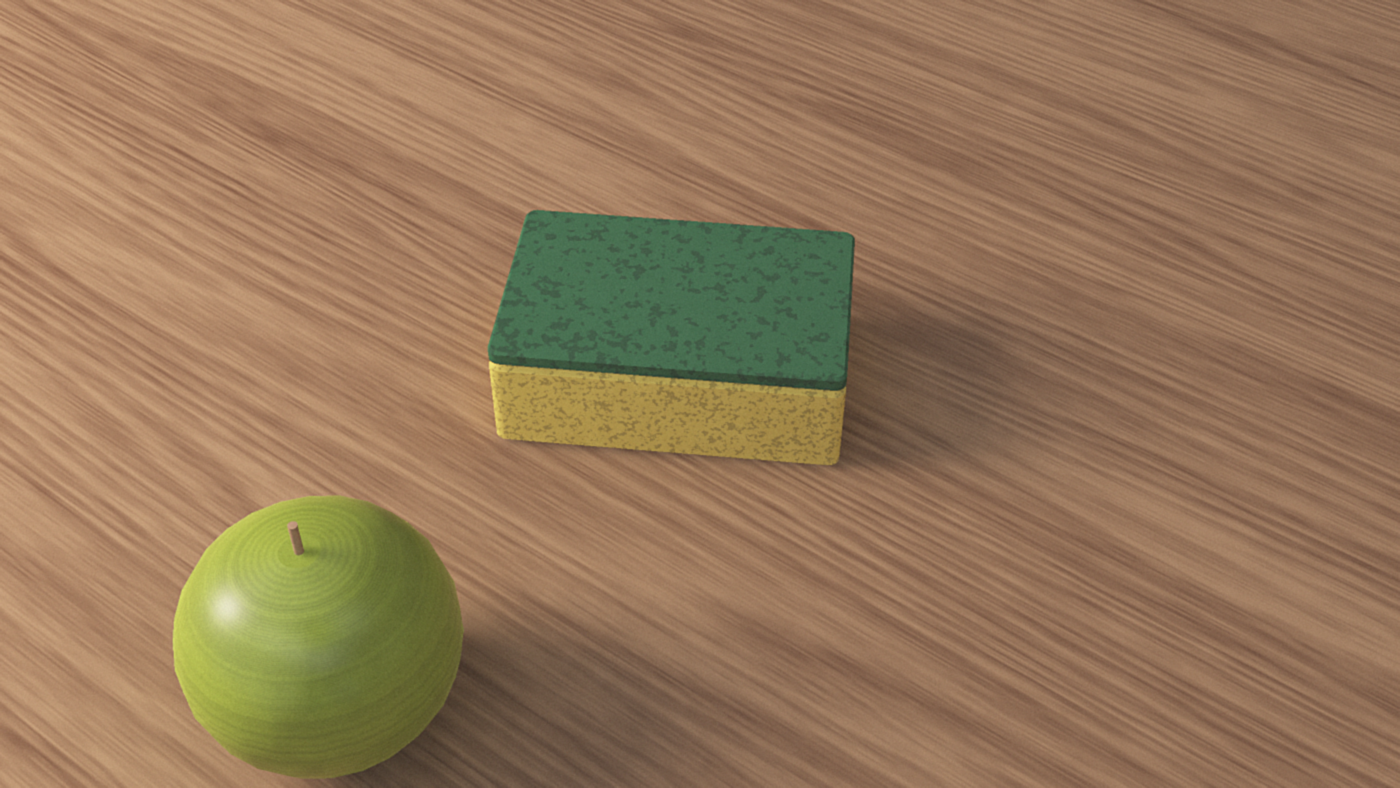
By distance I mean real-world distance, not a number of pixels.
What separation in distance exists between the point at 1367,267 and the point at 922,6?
23.3 cm

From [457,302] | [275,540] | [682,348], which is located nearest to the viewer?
[275,540]

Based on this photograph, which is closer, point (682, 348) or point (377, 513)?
point (377, 513)

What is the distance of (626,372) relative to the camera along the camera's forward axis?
0.500 metres

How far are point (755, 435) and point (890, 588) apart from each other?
6.6cm

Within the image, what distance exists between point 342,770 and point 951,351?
0.258 metres

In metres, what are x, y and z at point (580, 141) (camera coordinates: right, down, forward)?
(-0.048, -0.102, 0.649)

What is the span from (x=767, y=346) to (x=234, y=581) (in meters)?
0.181

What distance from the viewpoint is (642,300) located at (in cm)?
51.8

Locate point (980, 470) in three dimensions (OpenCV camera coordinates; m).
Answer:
(0.091, 0.025, 0.522)

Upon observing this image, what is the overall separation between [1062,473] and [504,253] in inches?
8.63

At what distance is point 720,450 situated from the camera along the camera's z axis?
20.50 inches

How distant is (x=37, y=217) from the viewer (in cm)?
61.1

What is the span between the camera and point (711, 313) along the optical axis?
51.4 cm

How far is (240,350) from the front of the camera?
55.9cm

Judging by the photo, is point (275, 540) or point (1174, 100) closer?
point (275, 540)

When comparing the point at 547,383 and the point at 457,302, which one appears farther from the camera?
the point at 457,302

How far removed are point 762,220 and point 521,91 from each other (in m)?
0.130

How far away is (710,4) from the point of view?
723mm

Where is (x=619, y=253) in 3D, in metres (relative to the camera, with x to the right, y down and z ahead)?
(-0.027, -0.047, 0.535)

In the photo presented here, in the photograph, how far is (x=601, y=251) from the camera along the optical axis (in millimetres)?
536

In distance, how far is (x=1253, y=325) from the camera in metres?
0.573

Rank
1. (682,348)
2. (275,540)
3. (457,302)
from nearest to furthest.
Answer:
1. (275,540)
2. (682,348)
3. (457,302)
